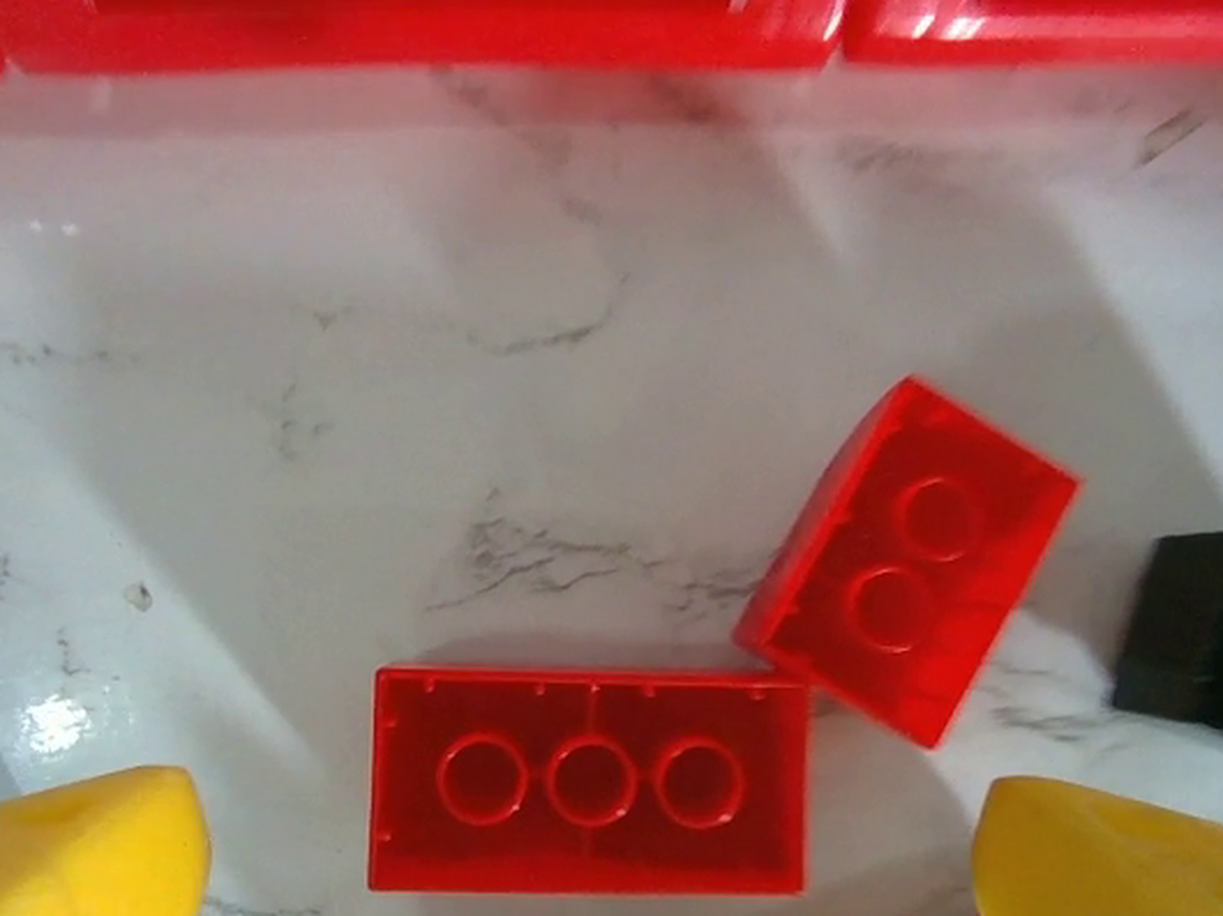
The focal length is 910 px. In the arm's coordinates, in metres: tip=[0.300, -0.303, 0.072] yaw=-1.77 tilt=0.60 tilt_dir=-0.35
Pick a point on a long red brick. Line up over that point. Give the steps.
Long red brick: pixel (591, 776)
Spot straight below the gripper: (564, 758)
Offset right in the image ≈ 0.004 m
Offset up in the image ≈ -0.002 m
Image right, in the arm's axes = (cos(yaw), sin(yaw)) = (cos(-1.77), sin(-1.77)) = (-0.198, -0.980)
Image up, in the arm's axes = (-sin(yaw), cos(yaw)) = (0.980, -0.198)
Move = offset right * image right + offset up * image up = 0.004 * (-0.198, -0.980) + (-0.002) * (0.980, -0.198) = (-0.003, -0.004) m
Goal = tip + move = (0.300, -0.303) + (-0.003, -0.004) = (0.297, -0.307) m
Distance to move = sqrt((-0.003)^2 + (-0.004)^2) = 0.005 m
Already lined up (within 0.02 m)? 0.005 < 0.02, so yes
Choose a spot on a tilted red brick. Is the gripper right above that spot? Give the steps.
Tilted red brick: pixel (905, 559)
Spot straight below the gripper: (564, 758)
Offset right in the image ≈ 0.051 m
Offset up in the image ≈ 0.031 m
Image right, in the arm's axes = (cos(yaw), sin(yaw)) = (cos(-1.77), sin(-1.77)) = (-0.198, -0.980)
Image up, in the arm's axes = (-sin(yaw), cos(yaw)) = (0.980, -0.198)
Move = offset right * image right + offset up * image up = 0.051 * (-0.198, -0.980) + 0.031 * (0.980, -0.198) = (0.020, -0.056) m
Goal = tip + move = (0.300, -0.303) + (0.020, -0.056) = (0.320, -0.359) m
Distance to move = sqrt(0.020^2 + (-0.056)^2) = 0.059 m
Lined up (within 0.02 m)? 0.059 >= 0.02, so no
